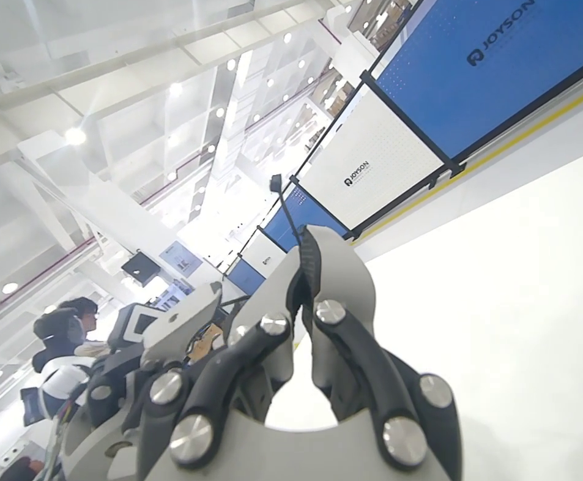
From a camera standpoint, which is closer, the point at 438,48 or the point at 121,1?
the point at 438,48

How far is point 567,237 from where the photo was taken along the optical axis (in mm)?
253

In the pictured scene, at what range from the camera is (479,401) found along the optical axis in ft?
0.694

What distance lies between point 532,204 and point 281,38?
9975mm

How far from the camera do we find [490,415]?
198 mm

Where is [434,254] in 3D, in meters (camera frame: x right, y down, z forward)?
(0.234, 0.024, 0.428)

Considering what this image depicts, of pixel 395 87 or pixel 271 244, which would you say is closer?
pixel 395 87

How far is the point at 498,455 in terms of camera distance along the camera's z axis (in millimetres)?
175

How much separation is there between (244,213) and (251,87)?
3.651 metres

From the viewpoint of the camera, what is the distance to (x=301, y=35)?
28.708ft

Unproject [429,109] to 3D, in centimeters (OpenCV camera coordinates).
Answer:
(108.6, -100.8, 211.2)

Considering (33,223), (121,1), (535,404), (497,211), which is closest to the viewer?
(535,404)

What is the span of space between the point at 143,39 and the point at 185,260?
485.6cm

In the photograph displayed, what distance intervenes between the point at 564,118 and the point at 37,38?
24.023 feet

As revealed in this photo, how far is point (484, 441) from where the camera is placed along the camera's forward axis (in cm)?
18.9

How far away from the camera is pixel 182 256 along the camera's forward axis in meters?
5.753

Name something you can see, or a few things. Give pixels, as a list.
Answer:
- zip tie [287,208]

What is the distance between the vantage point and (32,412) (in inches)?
54.82
